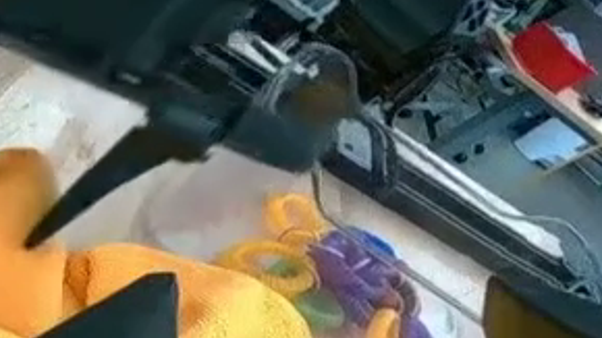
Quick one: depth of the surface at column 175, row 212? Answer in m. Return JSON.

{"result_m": 0.361}

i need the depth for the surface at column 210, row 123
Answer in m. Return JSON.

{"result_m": 0.241}

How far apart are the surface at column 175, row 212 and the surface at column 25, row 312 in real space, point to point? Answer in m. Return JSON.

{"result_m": 0.134}

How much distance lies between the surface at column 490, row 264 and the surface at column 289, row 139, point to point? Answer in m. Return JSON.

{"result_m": 0.437}

